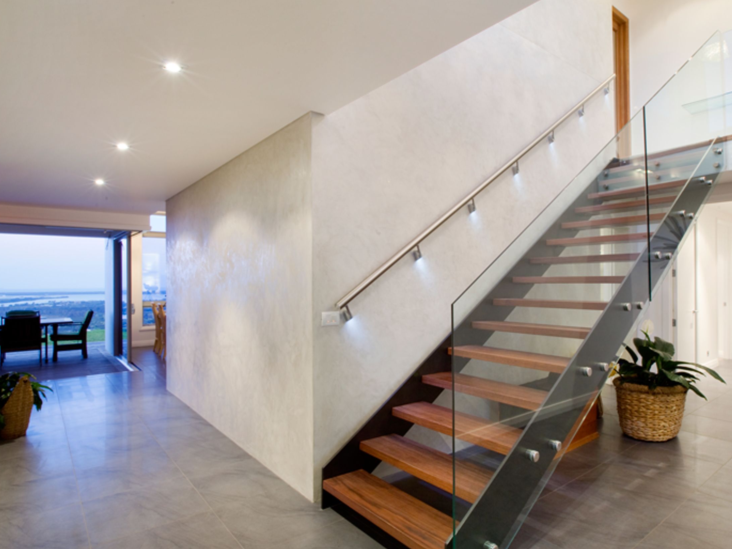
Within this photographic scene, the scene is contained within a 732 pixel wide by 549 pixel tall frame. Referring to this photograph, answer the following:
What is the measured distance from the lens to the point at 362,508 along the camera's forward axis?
2.54 m

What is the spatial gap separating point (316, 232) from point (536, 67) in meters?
3.25

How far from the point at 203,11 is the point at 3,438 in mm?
4455

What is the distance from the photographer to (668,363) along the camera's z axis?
3901 mm

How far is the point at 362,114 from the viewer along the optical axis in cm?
319

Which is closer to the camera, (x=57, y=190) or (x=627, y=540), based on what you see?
(x=627, y=540)

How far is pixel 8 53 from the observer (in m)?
2.38

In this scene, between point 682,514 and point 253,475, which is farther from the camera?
point 253,475

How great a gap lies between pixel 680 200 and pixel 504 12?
2.64 metres

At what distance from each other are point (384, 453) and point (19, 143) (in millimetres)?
3595

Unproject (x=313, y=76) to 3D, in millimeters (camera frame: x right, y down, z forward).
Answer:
(-262, -1032, 2503)

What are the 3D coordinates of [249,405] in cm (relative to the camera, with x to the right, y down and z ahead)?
(-92, 106, 383)

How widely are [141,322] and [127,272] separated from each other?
2.52 m

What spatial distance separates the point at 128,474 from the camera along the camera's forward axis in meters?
3.55

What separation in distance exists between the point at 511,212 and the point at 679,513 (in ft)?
8.67

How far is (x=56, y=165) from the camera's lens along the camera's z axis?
4.55 metres

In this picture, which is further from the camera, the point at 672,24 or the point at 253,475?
the point at 672,24

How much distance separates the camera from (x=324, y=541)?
2.50 meters

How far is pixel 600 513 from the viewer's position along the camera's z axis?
2.62 m

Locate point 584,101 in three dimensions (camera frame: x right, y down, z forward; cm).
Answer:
(248, -196, 511)

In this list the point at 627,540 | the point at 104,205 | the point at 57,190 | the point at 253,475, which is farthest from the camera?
the point at 104,205

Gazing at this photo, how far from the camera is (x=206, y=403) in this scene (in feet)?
15.8

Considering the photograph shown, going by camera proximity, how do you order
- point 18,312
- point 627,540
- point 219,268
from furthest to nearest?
1. point 18,312
2. point 219,268
3. point 627,540
